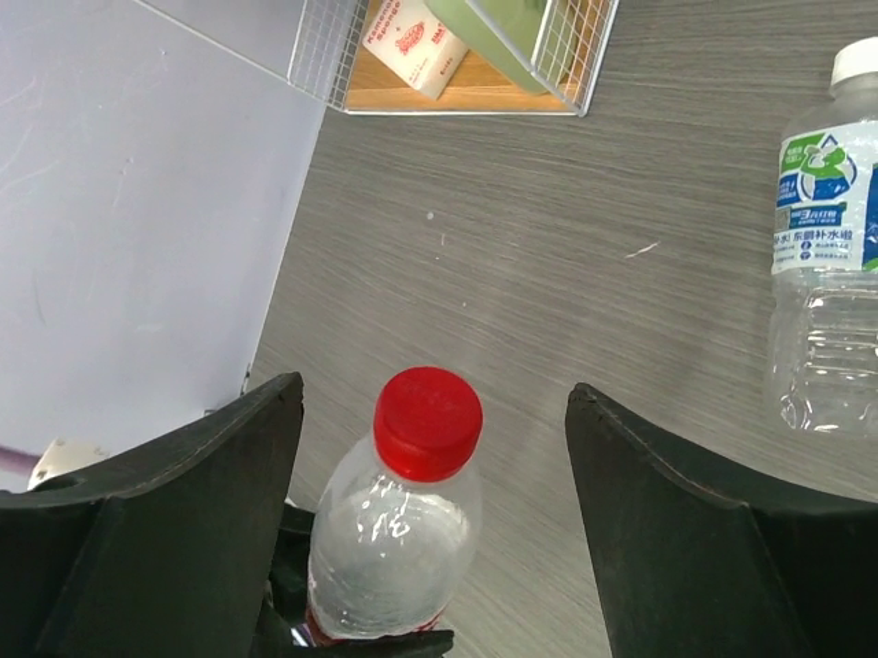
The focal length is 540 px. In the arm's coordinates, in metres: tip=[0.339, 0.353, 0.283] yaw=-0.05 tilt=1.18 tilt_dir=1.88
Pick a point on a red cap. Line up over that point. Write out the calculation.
Red cap: at (428, 403)
Going straight down, the gripper lands at: (459, 395)
Gap right in the image: about -0.007 m
Gap up in the image: about -0.002 m
Image right, in the arm's axes = (cos(yaw), sin(yaw)) = (cos(-0.05), sin(-0.05)) = (0.999, -0.050)
Image up, in the arm's axes = (-sin(yaw), cos(yaw)) = (0.050, 0.999)
Move = gap right * image right + gap up * image up = -0.007 * (0.999, -0.050) + (-0.002) * (0.050, 0.999) = (-0.007, -0.002) m
Goal = tip + move = (0.339, 0.353) + (-0.007, -0.002) = (0.332, 0.351) m
Length of the move = sqrt((-0.007)^2 + (-0.002)^2) = 0.007 m
Lined up to begin with (within 0.02 m)? 0.007 < 0.02, so yes
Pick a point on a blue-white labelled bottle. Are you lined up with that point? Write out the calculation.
Blue-white labelled bottle: at (823, 274)
Going straight down, the gripper lands at: (459, 395)
Gap right in the image: about 0.079 m
Gap up in the image: about 0.062 m
Image right, in the arm's axes = (cos(yaw), sin(yaw)) = (cos(-0.05), sin(-0.05)) = (0.999, -0.050)
Image up, in the arm's axes = (-sin(yaw), cos(yaw)) = (0.050, 0.999)
Move = gap right * image right + gap up * image up = 0.079 * (0.999, -0.050) + 0.062 * (0.050, 0.999) = (0.082, 0.058) m
Goal = tip + move = (0.339, 0.353) + (0.082, 0.058) = (0.421, 0.411) m
Length of the move = sqrt(0.082^2 + 0.058^2) = 0.100 m
Lined up (within 0.02 m)? 0.100 >= 0.02, so no
